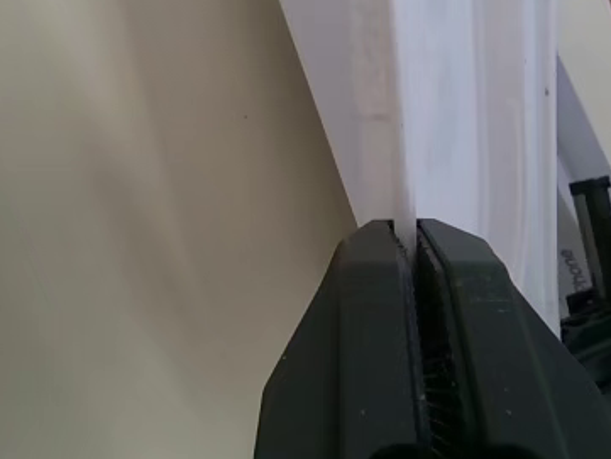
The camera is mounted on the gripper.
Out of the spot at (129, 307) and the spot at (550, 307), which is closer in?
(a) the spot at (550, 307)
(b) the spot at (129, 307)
(b)
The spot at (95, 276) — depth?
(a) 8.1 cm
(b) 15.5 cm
(b)
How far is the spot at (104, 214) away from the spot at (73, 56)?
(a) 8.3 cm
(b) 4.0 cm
(b)
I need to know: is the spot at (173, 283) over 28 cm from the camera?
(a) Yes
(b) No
(b)
